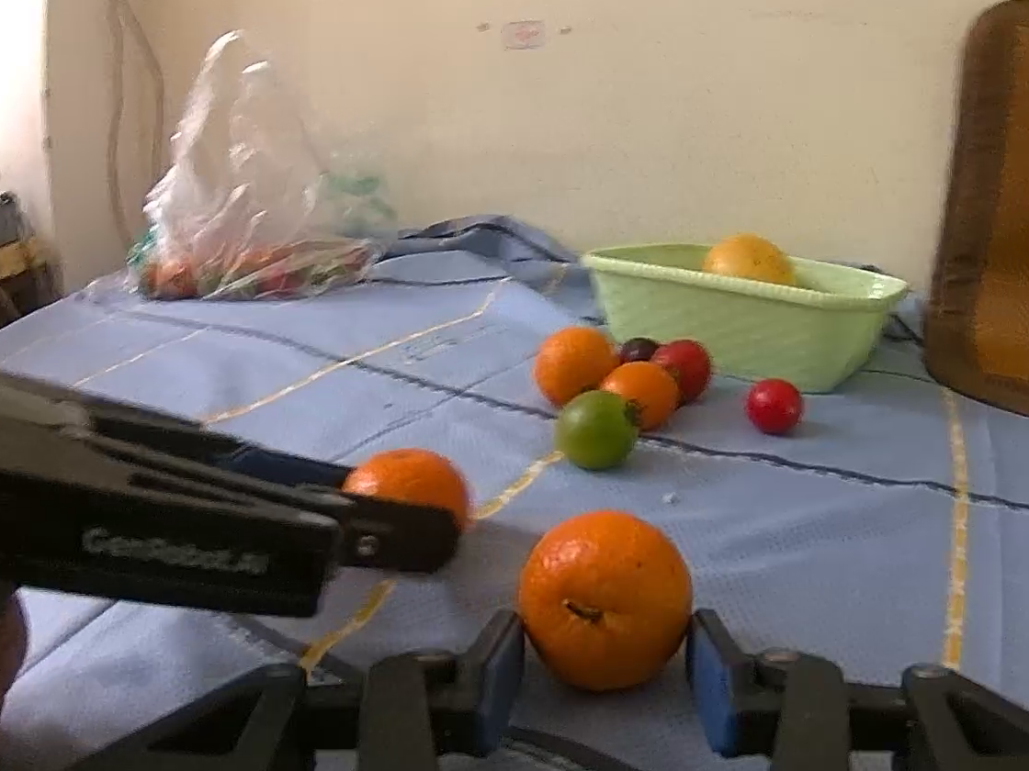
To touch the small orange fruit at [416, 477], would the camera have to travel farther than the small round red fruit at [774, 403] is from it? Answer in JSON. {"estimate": "no"}
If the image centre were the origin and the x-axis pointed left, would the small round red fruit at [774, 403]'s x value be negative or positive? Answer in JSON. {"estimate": "negative"}
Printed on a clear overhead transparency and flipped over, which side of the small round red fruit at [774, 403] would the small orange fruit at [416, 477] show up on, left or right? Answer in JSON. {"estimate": "right"}
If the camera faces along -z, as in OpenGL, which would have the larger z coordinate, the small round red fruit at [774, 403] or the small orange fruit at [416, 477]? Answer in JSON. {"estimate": "the small orange fruit"}
